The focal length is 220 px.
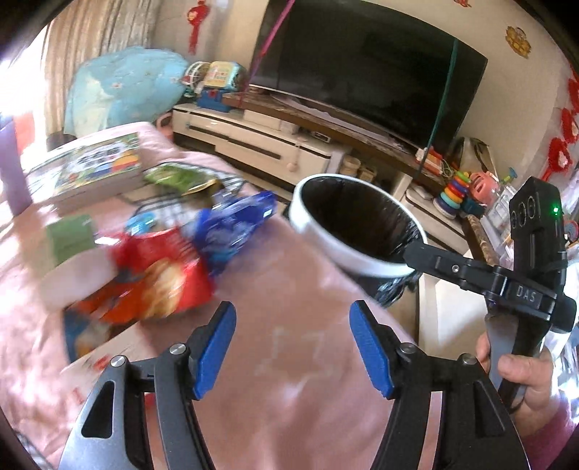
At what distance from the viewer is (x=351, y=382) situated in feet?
0.47

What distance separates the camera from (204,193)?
0.25 metres

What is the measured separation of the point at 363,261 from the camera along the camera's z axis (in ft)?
0.65

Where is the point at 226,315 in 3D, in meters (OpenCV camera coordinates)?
(-0.030, 0.032, 0.098)

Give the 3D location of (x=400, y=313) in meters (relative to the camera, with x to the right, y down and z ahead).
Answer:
(0.481, 0.297, 0.876)

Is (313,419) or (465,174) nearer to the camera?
(313,419)

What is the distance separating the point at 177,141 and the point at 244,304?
5.344ft

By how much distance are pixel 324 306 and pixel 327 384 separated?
2.67 inches

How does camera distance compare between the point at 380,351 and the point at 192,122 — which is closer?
the point at 380,351

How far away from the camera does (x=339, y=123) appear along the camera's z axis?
95.7 centimetres

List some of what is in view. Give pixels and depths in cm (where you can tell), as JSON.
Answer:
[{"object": "book", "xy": [91, 170]}, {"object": "red bag", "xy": [163, 278]}, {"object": "green packet", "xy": [174, 177], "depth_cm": 23.2}, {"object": "pink cloth", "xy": [282, 289], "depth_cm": 19.0}, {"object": "blue bag", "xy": [232, 228], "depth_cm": 16.6}]

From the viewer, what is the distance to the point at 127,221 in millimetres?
199

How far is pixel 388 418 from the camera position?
124 millimetres

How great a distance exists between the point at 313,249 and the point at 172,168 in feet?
0.65

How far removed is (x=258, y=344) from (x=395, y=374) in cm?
11.2

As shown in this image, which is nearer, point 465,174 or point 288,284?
point 288,284

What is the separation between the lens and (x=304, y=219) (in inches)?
9.20

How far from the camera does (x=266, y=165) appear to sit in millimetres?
1151
